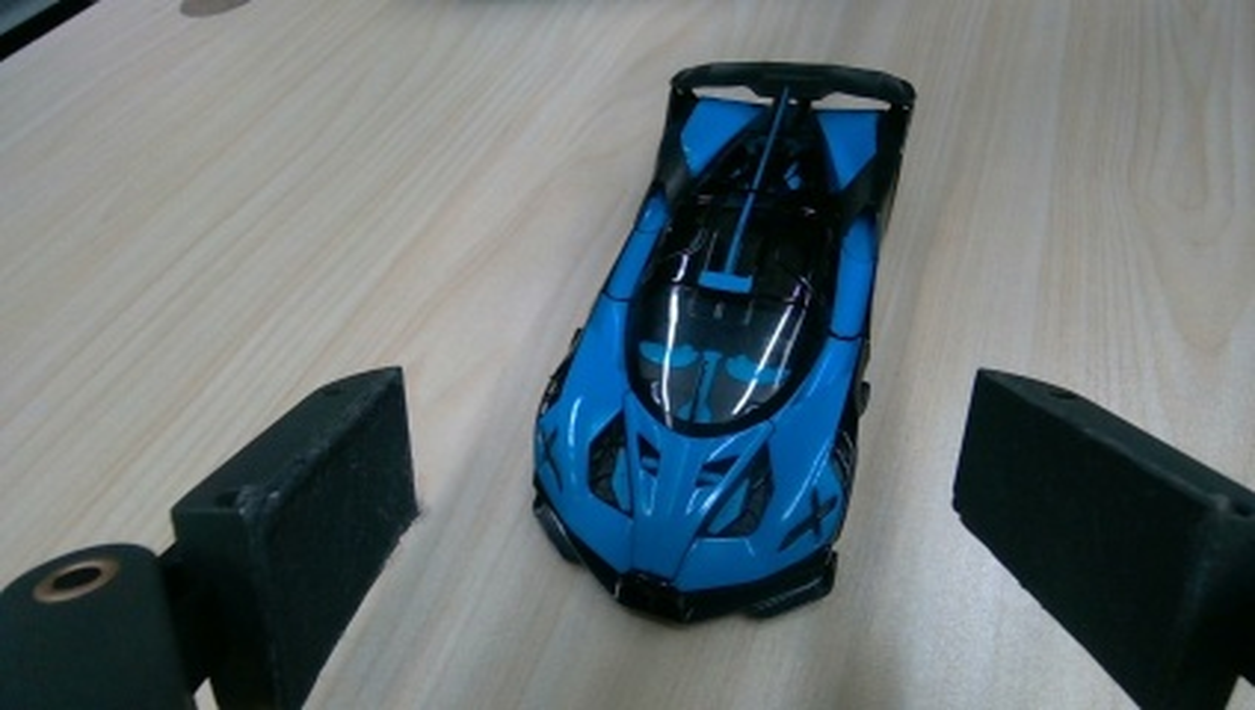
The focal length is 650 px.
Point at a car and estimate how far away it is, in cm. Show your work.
Pixel: (702, 400)
Edge pixels: (590, 314), (864, 362)
Apparent size = sqrt((864 - 590)^2 + (362 - 314)^2) = 278 px
Physical size ≈ 6.4 cm
Distance from the camera = focal length * physical size / apparent size = 650 * 6.4 / 278 = 15.0 cm
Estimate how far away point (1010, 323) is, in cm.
16.5
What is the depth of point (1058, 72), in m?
0.219
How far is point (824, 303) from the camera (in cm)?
14.7
